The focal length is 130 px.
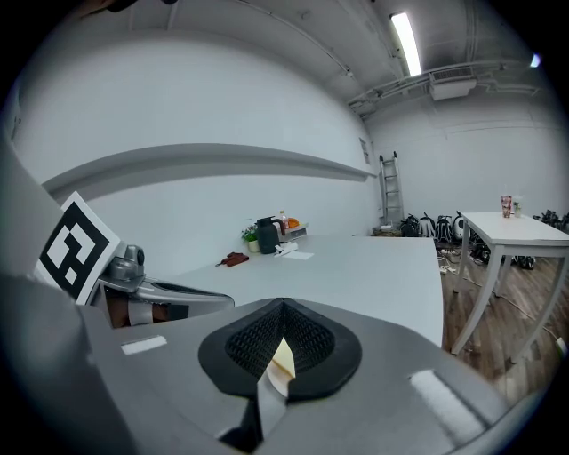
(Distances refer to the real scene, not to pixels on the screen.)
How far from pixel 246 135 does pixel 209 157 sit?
0.961ft

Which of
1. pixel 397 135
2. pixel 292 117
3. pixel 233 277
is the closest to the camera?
pixel 233 277

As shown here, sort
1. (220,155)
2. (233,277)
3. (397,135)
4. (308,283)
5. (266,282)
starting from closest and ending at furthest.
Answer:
1. (308,283)
2. (266,282)
3. (233,277)
4. (220,155)
5. (397,135)

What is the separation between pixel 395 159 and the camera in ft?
7.309

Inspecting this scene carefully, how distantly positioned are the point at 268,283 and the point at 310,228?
3.183 ft

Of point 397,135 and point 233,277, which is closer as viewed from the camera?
point 233,277

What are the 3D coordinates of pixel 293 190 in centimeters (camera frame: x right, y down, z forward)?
(7.9, -35.6, 122.4)

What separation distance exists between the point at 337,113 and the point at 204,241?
8.129 feet

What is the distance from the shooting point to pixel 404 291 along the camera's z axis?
0.798 feet

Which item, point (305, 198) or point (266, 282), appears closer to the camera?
point (266, 282)

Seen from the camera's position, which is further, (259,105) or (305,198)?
(305,198)

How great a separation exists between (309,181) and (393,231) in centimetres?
161.1

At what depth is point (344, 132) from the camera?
5.601 feet

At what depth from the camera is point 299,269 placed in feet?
1.686

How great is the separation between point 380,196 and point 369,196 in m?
0.500

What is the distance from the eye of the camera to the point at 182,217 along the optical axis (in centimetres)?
68.5

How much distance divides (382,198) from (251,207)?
3.009 meters

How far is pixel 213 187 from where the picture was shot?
31.50 inches

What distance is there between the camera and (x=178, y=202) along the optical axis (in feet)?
2.194

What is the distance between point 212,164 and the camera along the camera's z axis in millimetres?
791

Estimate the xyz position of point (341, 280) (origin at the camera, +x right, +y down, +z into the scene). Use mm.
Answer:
(172, 157, 378)

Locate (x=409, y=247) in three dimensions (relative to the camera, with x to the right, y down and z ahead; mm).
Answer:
(520, 79, 444)

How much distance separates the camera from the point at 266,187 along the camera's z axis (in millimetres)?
1044
